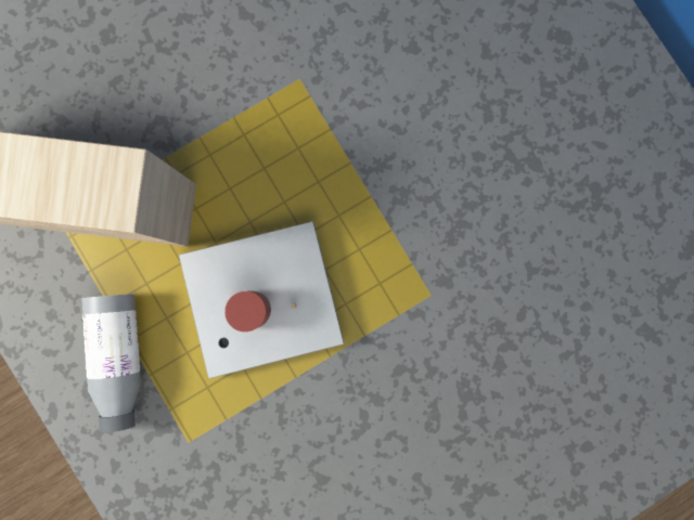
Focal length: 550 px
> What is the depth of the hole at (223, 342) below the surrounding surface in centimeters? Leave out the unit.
1.7
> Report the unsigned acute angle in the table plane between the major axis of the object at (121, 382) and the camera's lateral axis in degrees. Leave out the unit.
85
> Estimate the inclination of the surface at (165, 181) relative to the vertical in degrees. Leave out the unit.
0
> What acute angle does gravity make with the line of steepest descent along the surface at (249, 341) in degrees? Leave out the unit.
90
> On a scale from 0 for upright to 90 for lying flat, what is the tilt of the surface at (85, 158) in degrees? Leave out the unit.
90
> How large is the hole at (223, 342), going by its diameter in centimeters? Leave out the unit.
1.0
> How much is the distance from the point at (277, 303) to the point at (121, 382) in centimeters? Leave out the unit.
15.2
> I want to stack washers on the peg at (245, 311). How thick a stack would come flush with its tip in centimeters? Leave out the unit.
3.7
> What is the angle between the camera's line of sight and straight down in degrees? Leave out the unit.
3
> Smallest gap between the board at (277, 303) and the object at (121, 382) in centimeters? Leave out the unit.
4.8
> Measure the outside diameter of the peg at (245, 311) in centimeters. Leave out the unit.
3.5
